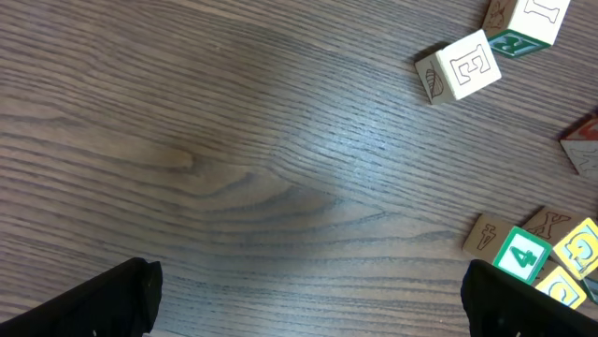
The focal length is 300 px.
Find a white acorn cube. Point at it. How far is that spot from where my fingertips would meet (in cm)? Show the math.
Where the fingertips would meet: at (296, 277), depth ≈ 9.5 cm
White acorn cube: at (458, 70), depth ≈ 17.2 cm
Ahead = object depth - fingertip depth = 17.2 - 9.5 = 7.7 cm
Right of the fingertips ≈ 9.2 cm
Down from the fingertips ≈ -9.0 cm
Total distance = sqrt(ahead^2 + right^2 + down^2) = sqrt(7.7^2 + 9.2^2 + (-9.0)^2) = 15.0 cm
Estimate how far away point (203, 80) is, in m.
0.192
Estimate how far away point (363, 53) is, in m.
0.197
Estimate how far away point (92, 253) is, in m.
0.197
